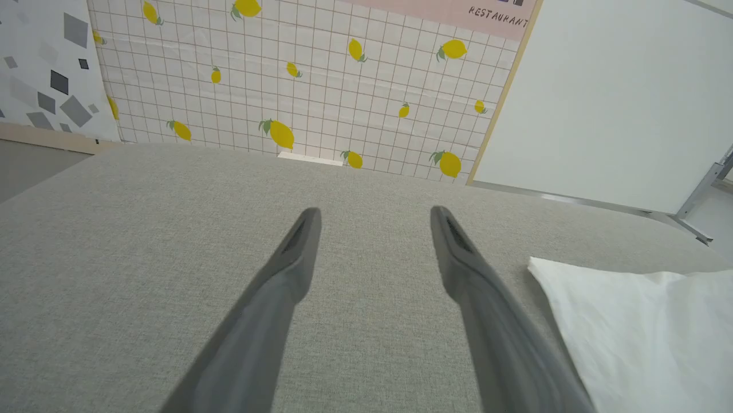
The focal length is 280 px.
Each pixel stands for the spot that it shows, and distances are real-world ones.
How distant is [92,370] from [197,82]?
3.027ft

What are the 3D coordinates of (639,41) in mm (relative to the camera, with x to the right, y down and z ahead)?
(946, -538, 914)

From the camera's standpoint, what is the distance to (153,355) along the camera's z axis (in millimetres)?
178

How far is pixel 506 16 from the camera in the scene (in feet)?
2.508

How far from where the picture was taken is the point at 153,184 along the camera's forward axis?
0.335 meters

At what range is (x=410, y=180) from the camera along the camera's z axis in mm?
450

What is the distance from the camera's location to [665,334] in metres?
0.257

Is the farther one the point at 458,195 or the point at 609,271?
the point at 458,195

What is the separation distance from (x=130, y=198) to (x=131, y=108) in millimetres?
868

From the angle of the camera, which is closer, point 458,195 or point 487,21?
point 458,195

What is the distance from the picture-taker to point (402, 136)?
94.7 centimetres

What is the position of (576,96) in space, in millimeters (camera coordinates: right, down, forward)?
(784, -372, 1018)

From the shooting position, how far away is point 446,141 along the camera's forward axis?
95.3 cm

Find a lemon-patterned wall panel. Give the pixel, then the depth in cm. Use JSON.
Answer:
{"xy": [298, 80], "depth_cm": 85.9}

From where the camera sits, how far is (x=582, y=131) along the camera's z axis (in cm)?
108.6

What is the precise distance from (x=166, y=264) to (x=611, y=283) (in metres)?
0.453

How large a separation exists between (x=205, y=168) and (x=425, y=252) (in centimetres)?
31.7
